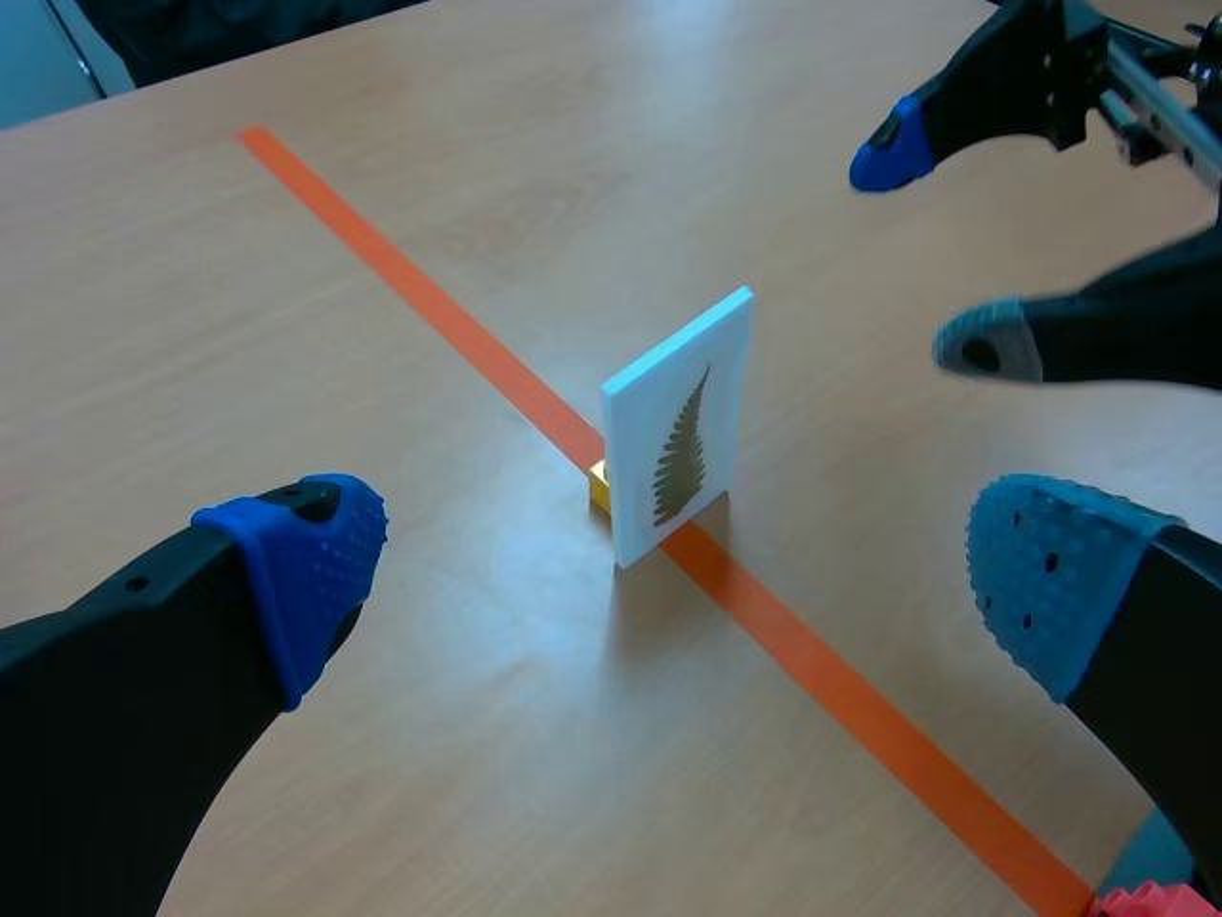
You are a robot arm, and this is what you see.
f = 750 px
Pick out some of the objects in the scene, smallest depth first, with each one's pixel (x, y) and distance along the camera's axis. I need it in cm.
- white rectangular card: [673, 417]; 26.0 cm
- yellow block: [598, 478]; 31.0 cm

